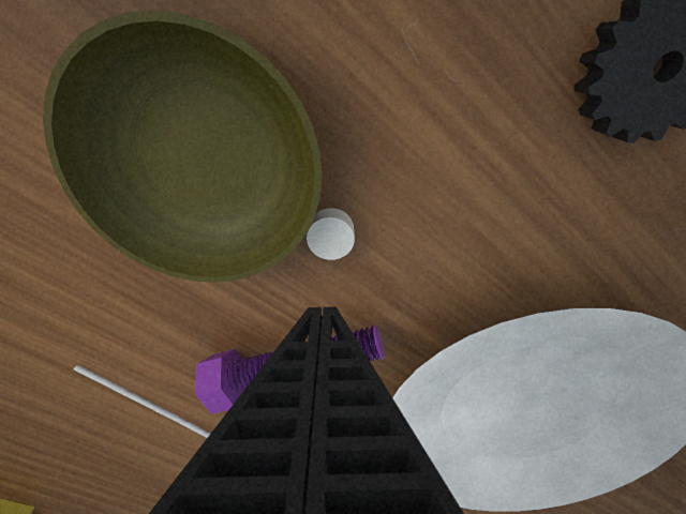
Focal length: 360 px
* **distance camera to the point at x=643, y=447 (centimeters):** 25.7
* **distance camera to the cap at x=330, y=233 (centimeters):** 17.6
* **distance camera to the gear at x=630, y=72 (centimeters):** 14.1
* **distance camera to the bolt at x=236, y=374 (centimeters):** 21.4
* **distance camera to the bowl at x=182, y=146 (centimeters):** 16.2
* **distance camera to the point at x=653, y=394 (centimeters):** 23.5
